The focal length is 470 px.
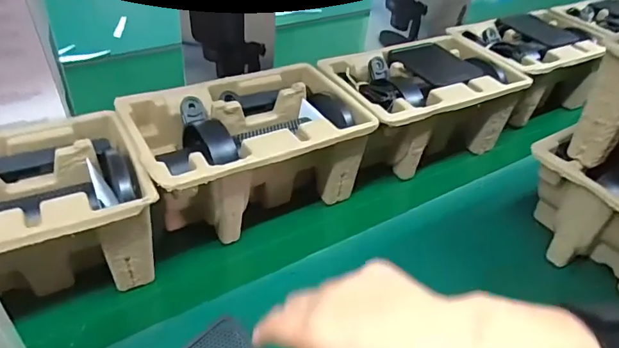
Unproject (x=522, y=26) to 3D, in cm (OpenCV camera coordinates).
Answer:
(33.4, -23.1, 73.8)

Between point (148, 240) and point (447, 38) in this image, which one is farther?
point (447, 38)

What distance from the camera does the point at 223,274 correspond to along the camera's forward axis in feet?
1.542

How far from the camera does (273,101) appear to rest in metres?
0.529

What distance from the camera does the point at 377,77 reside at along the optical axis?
0.575m

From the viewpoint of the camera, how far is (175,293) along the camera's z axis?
45.0 cm

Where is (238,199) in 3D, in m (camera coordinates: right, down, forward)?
(-0.067, 0.024, 0.443)

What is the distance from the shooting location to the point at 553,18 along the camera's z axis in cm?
75.6

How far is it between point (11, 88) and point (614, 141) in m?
0.525

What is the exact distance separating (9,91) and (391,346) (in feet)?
1.261

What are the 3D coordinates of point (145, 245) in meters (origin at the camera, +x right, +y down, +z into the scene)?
(-0.139, 0.061, 0.399)

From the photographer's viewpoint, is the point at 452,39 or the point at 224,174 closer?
the point at 224,174

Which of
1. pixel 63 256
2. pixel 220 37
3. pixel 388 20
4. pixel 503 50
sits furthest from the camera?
pixel 388 20

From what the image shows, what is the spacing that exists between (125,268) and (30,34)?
21.2 centimetres

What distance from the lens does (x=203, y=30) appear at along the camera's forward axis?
1.876ft

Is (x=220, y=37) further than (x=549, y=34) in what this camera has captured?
No

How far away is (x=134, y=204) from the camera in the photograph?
357mm

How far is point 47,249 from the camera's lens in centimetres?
38.5

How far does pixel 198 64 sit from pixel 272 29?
10.4 centimetres

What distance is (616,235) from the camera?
0.433 metres

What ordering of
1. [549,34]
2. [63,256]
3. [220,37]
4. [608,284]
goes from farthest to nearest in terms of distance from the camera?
1. [549,34]
2. [220,37]
3. [608,284]
4. [63,256]

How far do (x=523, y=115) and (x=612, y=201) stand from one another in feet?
1.014

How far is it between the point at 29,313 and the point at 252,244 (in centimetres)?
20.2
